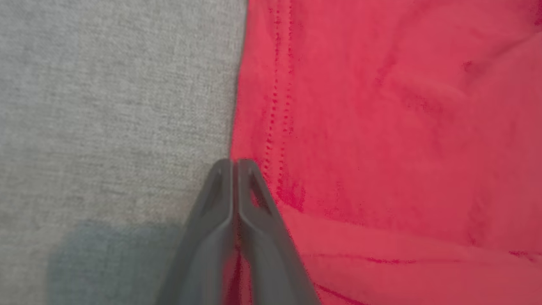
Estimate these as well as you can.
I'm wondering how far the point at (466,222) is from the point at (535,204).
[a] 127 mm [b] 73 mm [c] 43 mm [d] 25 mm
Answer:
[c] 43 mm
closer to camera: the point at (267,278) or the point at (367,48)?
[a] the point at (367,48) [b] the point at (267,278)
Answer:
[b] the point at (267,278)
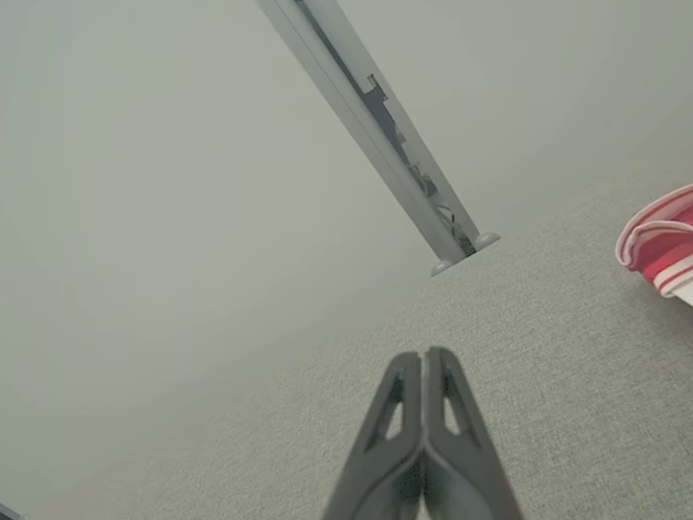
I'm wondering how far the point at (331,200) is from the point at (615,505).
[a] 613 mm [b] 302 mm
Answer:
[a] 613 mm
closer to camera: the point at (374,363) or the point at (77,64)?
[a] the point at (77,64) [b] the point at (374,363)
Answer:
[b] the point at (374,363)
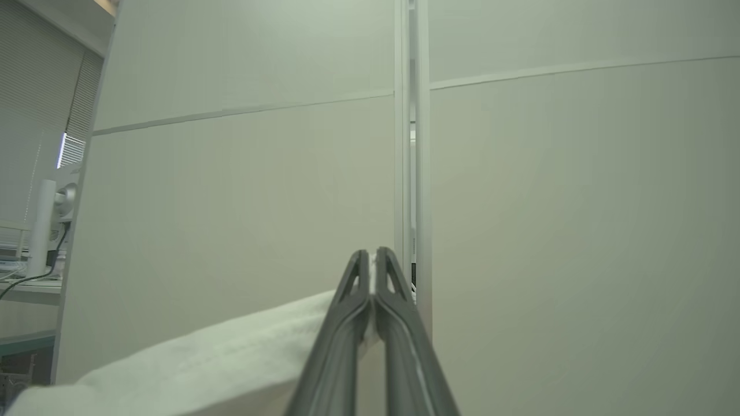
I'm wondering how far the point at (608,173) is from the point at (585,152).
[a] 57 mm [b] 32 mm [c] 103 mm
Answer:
[a] 57 mm
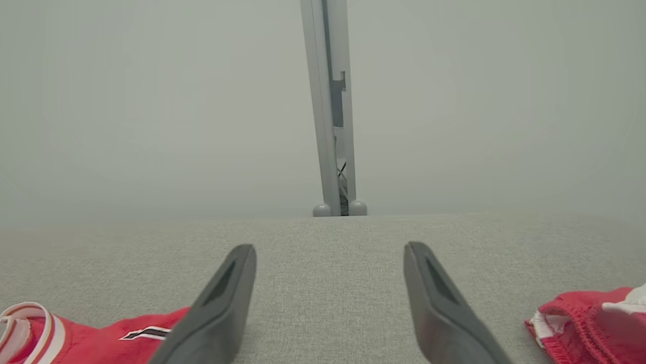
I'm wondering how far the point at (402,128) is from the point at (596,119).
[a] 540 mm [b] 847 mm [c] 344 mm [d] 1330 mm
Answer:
[c] 344 mm
